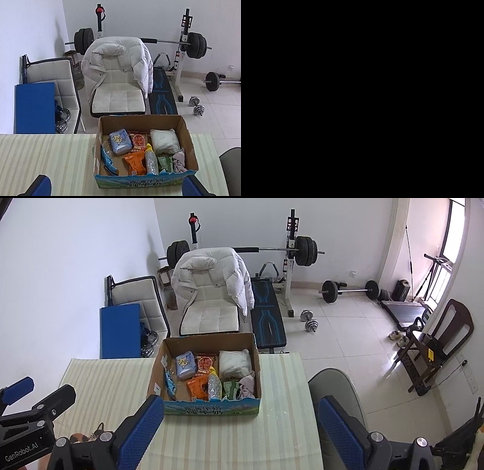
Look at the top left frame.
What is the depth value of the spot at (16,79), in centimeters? Its depth is about 102.0 centimeters.
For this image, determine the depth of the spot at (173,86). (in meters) Maybe 2.164 meters.
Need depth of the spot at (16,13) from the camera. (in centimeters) Depth: 90.0 centimeters.
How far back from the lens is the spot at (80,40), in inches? It's 64.9 inches away.
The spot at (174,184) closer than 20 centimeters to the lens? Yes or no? No
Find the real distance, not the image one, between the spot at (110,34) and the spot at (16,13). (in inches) ~51.1 inches
